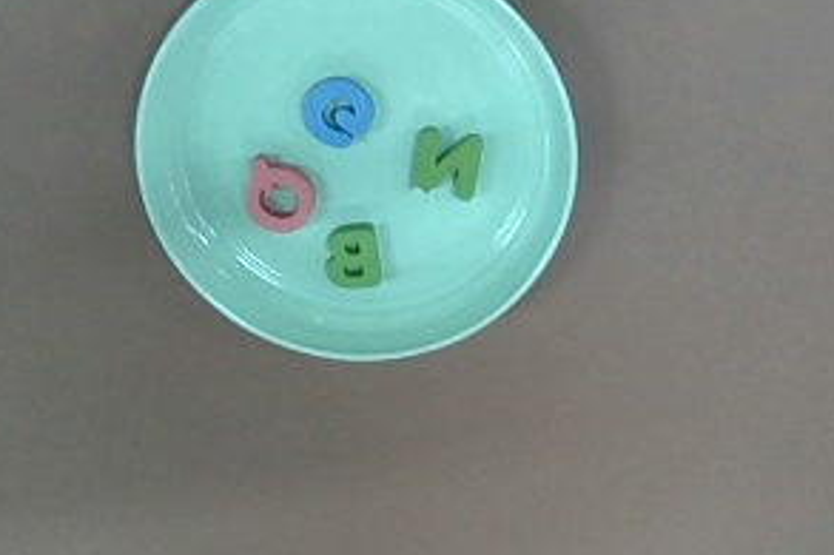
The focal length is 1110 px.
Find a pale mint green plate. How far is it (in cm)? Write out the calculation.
Position in the image: (448, 61)
Endpoints: (138, 150), (576, 150)
Span in the image = 576 - 138 = 438 px
Physical span ≈ 19.7 cm
Distance from the camera = focal length * physical span / span in the image = 1110 * 19.7 / 438 = 49.9 cm
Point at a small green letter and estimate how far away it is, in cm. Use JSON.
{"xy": [439, 163], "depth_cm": 51.5}
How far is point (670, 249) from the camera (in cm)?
54.4
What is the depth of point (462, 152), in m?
0.514
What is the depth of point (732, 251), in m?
0.546
